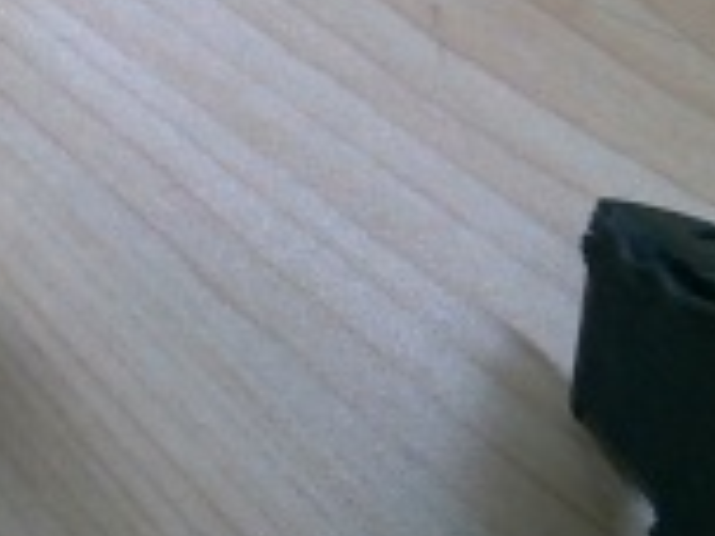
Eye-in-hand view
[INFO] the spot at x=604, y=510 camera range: 0.110 m
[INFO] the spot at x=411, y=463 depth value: 0.108 m
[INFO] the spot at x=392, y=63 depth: 0.131 m
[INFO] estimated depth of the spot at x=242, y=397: 0.108 m
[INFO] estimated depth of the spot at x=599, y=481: 0.111 m
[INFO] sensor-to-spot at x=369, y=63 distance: 0.130 m
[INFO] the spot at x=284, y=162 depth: 0.121 m
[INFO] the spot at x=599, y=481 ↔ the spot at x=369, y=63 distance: 0.056 m
